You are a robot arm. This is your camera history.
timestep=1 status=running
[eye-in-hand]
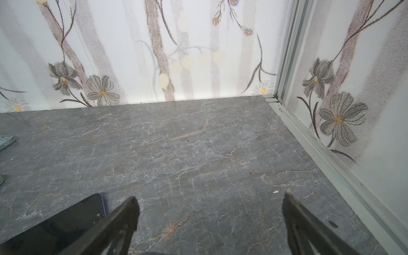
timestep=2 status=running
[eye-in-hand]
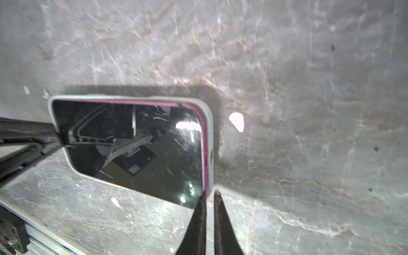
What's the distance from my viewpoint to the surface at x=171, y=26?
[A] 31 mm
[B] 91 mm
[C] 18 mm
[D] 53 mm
B
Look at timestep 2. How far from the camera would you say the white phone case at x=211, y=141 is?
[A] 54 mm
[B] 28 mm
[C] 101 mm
C
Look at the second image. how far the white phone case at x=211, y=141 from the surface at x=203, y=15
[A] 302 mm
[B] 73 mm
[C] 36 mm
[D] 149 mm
B
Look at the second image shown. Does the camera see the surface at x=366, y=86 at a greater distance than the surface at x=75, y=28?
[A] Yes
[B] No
B
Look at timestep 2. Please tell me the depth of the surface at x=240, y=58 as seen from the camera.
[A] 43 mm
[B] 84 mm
B
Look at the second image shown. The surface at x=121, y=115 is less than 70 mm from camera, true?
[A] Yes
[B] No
B
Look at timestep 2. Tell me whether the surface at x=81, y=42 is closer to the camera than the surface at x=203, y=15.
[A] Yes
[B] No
B
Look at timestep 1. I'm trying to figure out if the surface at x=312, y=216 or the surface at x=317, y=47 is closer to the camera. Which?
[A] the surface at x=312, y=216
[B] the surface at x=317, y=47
A
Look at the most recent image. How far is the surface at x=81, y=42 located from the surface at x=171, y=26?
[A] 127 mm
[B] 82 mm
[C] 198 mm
B
